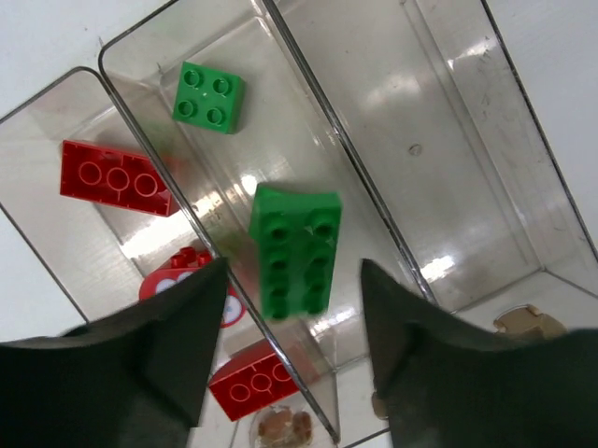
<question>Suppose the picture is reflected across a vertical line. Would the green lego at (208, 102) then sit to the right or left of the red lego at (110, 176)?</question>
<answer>Left</answer>
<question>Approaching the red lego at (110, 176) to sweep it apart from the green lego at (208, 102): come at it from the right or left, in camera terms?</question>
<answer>Right</answer>
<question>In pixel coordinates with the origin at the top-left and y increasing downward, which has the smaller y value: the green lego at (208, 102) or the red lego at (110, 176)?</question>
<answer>The green lego</answer>
